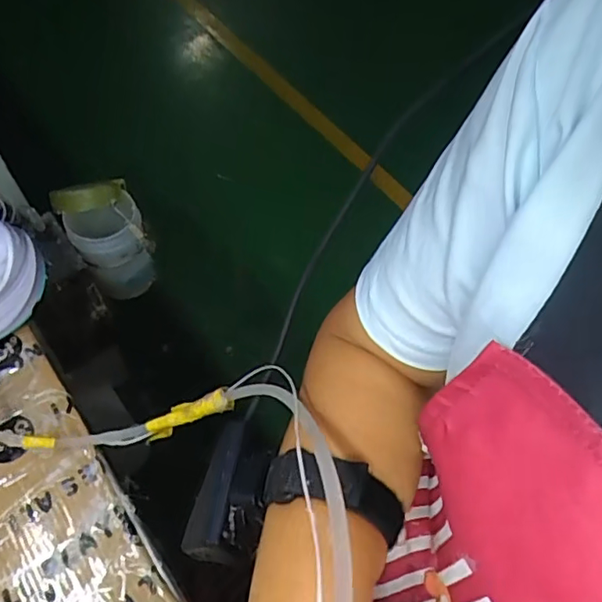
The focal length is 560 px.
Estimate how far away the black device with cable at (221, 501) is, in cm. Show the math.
Opposite edges: (247, 420), (200, 561)
Physical size ≈ 7.9 cm
Size in the image = √((247 − 200)² + (561 − 420)²) = 149 px
Depth = focal length × physical size ÷ size in the image = 560 × 7.9 ÷ 149 = 29.7 cm
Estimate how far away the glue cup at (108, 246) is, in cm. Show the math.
Opposite edges: (80, 185), (138, 296)
Physical size ≈ 13.5 cm
Size in the image = √((138 − 80)² + (296 − 185)²) = 125 px
Depth = focal length × physical size ÷ size in the image = 560 × 13.5 ÷ 125 = 60.5 cm
